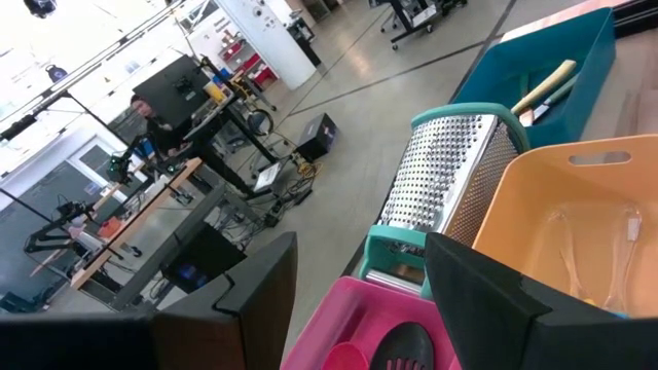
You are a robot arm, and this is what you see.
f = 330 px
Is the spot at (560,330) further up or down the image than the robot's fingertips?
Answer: Down
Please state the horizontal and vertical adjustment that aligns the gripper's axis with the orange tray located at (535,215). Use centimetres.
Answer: Right 21.3 cm / down 9.7 cm
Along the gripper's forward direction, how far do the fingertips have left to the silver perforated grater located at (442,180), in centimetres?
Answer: 26.8 cm
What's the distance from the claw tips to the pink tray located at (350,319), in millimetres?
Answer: 340 mm
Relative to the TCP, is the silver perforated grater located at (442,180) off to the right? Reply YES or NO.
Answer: YES
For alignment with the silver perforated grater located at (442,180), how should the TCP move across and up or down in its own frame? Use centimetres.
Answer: Right 11.6 cm / down 6.7 cm
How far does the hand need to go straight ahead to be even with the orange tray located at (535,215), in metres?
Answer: 0.237 m
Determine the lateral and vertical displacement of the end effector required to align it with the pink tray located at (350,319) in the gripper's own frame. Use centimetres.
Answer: Right 1.2 cm / down 24.1 cm
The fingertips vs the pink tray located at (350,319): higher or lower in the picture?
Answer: Higher
